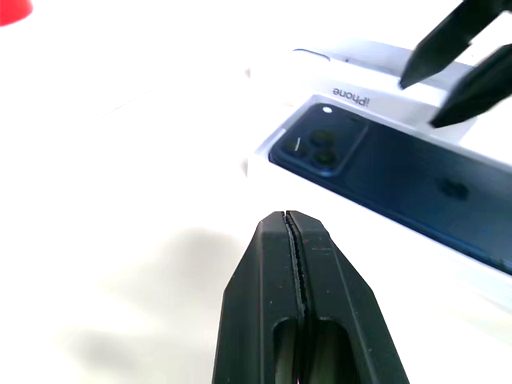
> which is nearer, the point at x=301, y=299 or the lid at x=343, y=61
the point at x=301, y=299
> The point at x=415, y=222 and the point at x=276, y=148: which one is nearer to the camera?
the point at x=415, y=222
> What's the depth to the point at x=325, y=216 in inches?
6.9 inches
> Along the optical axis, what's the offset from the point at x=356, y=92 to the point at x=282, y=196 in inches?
-1.9 inches
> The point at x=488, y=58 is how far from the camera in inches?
6.6 inches
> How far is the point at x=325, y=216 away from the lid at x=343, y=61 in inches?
8.2 inches
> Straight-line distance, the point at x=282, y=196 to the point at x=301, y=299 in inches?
5.0 inches
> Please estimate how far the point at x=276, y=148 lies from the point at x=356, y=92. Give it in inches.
3.7 inches
